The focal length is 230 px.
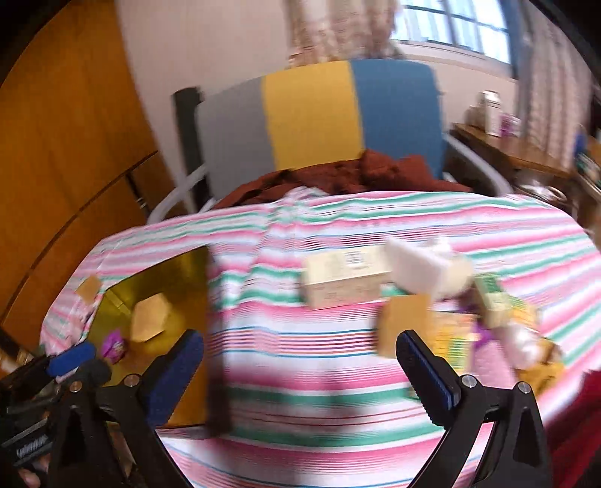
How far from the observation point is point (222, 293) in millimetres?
332

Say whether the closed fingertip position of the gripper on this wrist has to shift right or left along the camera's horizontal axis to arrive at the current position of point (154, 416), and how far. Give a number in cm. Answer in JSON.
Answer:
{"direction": "left", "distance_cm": 5.0}

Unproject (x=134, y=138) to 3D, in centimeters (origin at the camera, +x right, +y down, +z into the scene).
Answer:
(-98.1, -74.7, 96.0)

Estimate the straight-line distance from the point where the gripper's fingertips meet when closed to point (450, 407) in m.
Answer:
0.091

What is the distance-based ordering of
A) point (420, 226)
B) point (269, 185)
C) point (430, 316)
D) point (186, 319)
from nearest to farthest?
point (430, 316) → point (186, 319) → point (420, 226) → point (269, 185)

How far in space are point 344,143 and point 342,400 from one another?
35.02 inches

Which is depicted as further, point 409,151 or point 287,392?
point 409,151

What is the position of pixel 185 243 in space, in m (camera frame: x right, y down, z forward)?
(-0.252, -0.044, 0.468)

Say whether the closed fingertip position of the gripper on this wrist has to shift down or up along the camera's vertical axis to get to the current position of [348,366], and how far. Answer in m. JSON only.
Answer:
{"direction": "down", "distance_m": 0.072}

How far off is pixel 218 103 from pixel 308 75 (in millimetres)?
427

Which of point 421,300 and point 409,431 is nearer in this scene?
point 409,431

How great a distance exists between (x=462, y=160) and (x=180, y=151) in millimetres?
1527

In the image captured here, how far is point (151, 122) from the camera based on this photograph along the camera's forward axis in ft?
3.472

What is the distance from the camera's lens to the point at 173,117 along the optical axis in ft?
3.439

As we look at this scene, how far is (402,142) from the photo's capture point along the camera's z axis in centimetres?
77.0

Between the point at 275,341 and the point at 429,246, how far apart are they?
24.1cm

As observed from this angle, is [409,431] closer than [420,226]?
Yes

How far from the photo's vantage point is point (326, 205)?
0.449 metres

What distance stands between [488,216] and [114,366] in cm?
73.4

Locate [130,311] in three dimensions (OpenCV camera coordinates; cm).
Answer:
(-33.1, 9.3, 36.0)

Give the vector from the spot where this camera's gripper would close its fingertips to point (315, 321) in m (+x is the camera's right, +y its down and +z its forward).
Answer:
(0.019, 0.033, 0.143)

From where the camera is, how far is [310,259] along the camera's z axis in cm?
27.9

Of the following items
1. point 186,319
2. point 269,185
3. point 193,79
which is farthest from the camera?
point 193,79

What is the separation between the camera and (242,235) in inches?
17.17

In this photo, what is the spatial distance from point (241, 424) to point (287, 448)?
0.055 meters

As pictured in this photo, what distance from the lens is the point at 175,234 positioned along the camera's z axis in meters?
0.515

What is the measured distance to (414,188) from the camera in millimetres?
439
